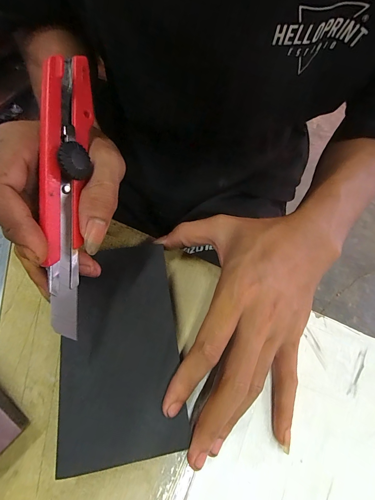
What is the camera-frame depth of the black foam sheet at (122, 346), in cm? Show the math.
Edge pixels: (99, 252), (125, 465)
Actual size across the view ≈ 15.0 cm
Apparent size = √((125 − 99)² + (465 − 252)²) = 215 px
Focal length ≈ 270 px
Distance from the camera = focal length × actual size / apparent size = 270 × 15.0 / 215 = 18.8 cm
